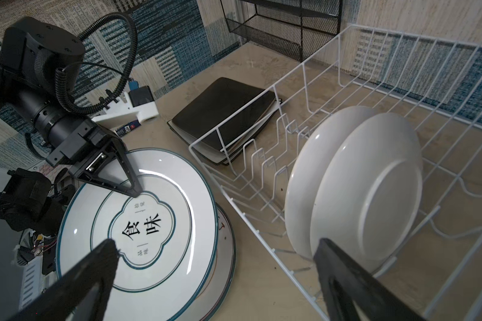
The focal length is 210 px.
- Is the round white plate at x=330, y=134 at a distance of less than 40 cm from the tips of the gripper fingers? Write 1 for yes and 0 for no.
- 1
